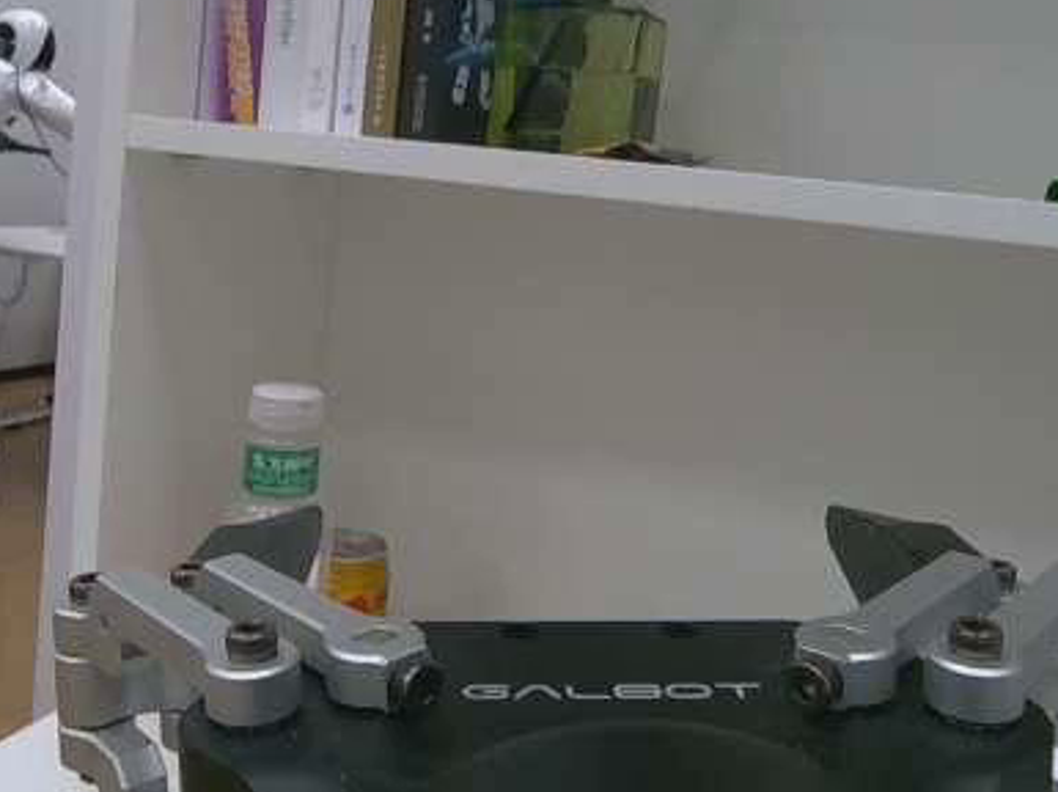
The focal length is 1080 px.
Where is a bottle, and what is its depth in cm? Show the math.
Location: (575, 59)
Edge pixels: (495, 47), (660, 62)
Span in the image = sqrt((660 - 495)^2 + (62 - 47)^2) = 166 px
Physical span: about 9.6 cm
Depth = focal length * physical span / span in the image = 1080 * 9.6 / 166 = 62.5 cm
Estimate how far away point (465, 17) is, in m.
0.599
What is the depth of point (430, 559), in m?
0.806
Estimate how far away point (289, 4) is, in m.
0.617
